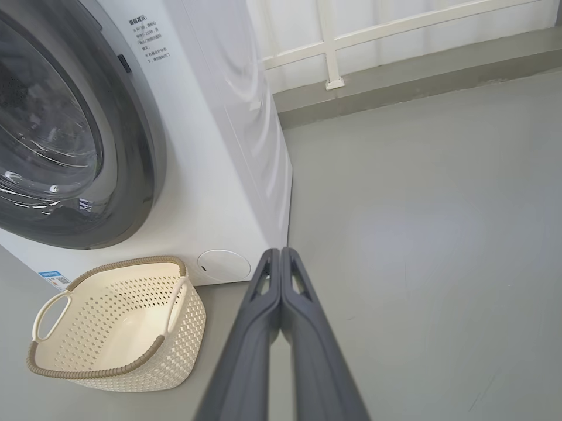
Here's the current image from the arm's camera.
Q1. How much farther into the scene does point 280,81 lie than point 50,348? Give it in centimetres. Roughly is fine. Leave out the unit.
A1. 68

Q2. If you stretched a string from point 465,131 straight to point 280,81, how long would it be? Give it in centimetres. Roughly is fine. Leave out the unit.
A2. 70

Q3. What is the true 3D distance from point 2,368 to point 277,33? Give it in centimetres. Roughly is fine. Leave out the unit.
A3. 128

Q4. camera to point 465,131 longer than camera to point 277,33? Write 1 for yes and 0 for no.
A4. 0

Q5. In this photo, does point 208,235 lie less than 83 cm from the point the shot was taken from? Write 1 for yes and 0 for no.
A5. 1

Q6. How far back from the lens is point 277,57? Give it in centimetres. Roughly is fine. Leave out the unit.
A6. 105

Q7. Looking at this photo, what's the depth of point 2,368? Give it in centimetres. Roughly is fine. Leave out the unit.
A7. 62

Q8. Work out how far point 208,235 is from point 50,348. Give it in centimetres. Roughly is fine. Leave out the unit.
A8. 36

